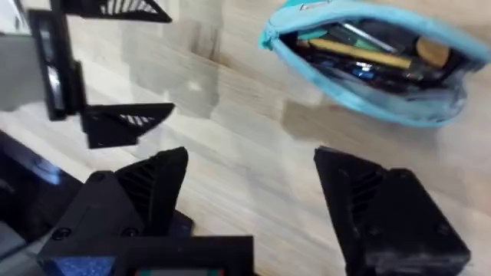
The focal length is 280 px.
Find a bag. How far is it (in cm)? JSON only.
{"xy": [425, 106], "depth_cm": 27.5}
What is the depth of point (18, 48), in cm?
23.5
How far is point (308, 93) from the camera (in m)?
0.387
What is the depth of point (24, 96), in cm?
24.7
